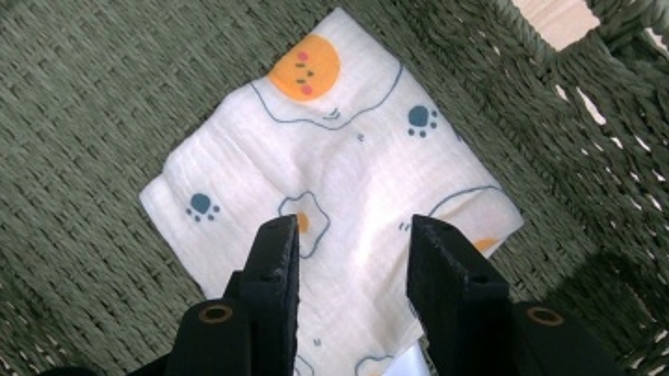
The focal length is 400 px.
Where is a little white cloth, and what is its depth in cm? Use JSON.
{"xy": [329, 144], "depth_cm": 19.0}
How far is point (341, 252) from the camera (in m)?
0.192
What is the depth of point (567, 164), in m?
0.179
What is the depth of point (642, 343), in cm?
20.4
